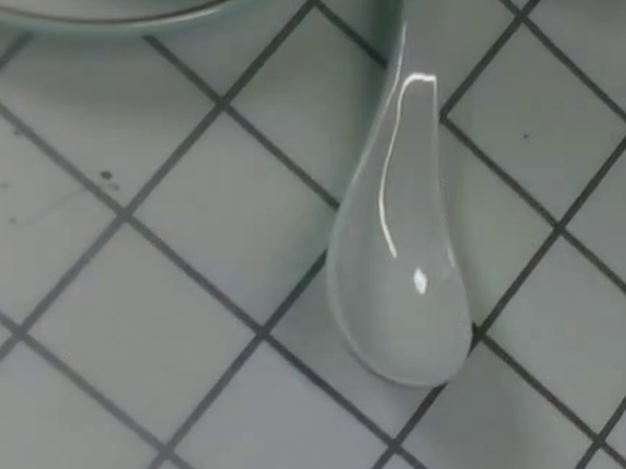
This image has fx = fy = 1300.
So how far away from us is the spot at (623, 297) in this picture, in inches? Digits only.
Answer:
15
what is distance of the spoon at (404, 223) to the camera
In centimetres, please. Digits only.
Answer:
36
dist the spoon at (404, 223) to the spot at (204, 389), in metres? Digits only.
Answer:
0.07
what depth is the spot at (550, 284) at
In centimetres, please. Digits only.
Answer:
38
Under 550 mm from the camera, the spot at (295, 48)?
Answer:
Yes
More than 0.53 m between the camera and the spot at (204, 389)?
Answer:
No
